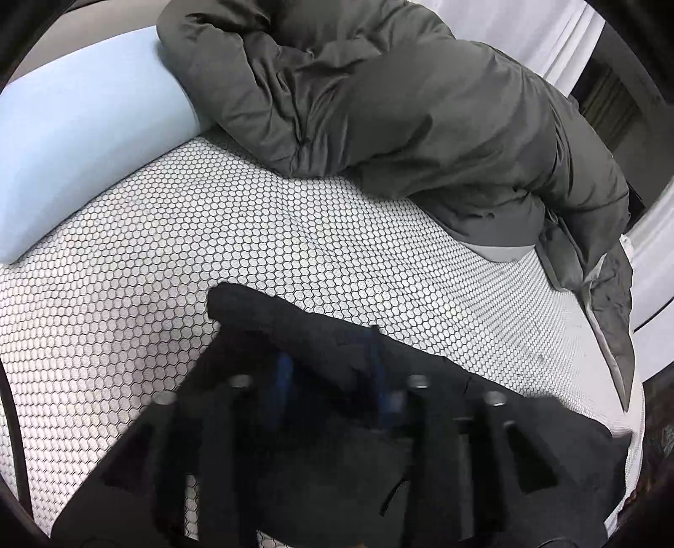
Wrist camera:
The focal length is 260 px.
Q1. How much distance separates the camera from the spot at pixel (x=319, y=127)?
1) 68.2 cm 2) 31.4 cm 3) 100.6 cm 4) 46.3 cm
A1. 2

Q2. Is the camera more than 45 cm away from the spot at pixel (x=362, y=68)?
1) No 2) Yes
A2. 1

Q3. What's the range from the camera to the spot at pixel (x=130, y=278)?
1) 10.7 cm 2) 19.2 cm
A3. 2

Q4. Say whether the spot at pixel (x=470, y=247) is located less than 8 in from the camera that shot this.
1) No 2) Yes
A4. 1

